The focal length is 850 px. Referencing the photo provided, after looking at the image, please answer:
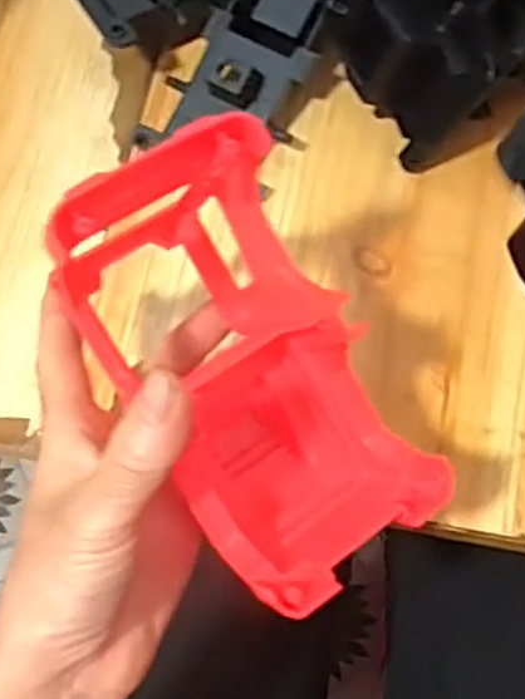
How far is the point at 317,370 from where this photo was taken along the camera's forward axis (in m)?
0.33

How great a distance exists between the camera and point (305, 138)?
0.45 meters

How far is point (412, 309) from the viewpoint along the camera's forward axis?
41.1 centimetres

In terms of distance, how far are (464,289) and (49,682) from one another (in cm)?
25.9

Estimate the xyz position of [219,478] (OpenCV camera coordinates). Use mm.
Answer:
(-17, 51, 333)

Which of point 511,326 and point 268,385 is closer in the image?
point 268,385

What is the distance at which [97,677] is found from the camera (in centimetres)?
28.3

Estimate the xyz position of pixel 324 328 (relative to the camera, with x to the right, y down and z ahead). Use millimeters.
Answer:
(22, -7, 296)

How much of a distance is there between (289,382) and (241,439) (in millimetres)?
33

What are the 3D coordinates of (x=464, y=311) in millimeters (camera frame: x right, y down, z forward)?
(97, -18, 410)

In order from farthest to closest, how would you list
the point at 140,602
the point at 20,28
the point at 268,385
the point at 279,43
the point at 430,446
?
the point at 20,28
the point at 279,43
the point at 430,446
the point at 268,385
the point at 140,602

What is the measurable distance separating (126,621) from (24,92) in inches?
11.93

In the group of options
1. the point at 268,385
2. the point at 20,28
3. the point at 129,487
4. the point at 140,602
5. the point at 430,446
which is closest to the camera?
the point at 129,487

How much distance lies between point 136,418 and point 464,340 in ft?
0.66

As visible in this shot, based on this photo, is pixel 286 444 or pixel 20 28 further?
pixel 20 28

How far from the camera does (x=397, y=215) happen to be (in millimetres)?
431

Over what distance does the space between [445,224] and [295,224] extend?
0.245ft

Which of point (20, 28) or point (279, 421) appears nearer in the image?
point (279, 421)

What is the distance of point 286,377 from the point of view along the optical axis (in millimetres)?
337

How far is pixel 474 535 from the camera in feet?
1.22

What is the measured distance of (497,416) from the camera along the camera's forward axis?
15.36 inches

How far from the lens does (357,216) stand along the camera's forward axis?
0.43 metres
